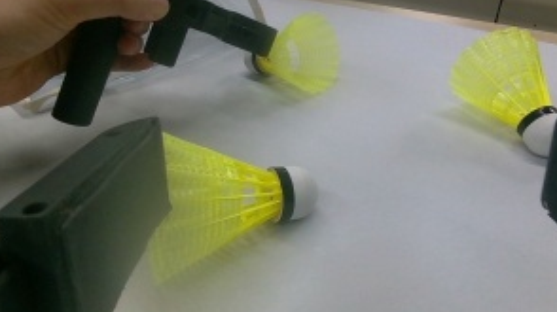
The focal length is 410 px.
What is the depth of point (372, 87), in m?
0.337
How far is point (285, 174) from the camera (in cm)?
19.8
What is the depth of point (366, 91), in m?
0.332
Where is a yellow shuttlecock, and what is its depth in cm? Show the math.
Location: (302, 61)
Edges: (278, 32), (324, 90)
Span in the image = √((324 − 278)² + (90 − 32)²) = 74 px
Actual span ≈ 6.0 cm
Depth = focal length × actual span / span in the image = 410 × 6.0 / 74 = 33.2 cm
